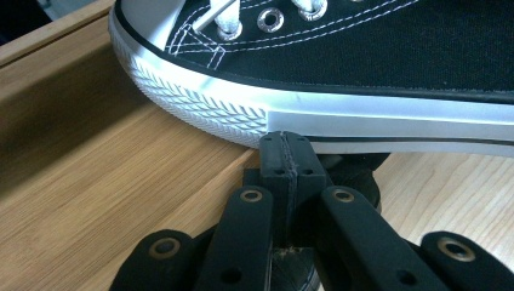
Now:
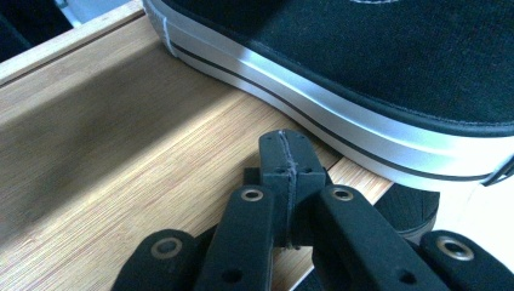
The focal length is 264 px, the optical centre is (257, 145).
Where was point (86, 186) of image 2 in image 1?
[5, 191]
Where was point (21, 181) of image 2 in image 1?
out of view
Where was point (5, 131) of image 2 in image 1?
out of view
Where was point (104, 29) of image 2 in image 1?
[48, 38]
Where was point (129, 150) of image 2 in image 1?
[50, 157]
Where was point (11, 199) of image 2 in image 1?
out of view
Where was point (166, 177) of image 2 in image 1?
[79, 182]
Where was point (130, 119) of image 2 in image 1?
[57, 127]
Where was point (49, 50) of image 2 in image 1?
out of view
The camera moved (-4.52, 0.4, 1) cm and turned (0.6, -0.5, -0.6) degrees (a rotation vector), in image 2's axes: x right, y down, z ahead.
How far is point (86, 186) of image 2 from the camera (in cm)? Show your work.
In image 1: (5, 191)
Lens distortion: small
Corrected for the turn = (5, 191) rotated by (-0.6, 0.5, 0.6) degrees = (8, 191)
Shift in x = 8 - 86 = -78 px
Pixels from centre = 8 - 257 = -249 px
Depth = (focal length · move right - pixels from centre · move ahead) / shift = (264 · (-4.52) - (-249) · 1) / (-78) = (-1193.28 - (-249)) / (-78) = -944.28 / (-78) = 12.1 cm
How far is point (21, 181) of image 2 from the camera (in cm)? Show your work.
In image 1: out of view, so can't triangulate
Estimated depth ≈ 12.8 cm
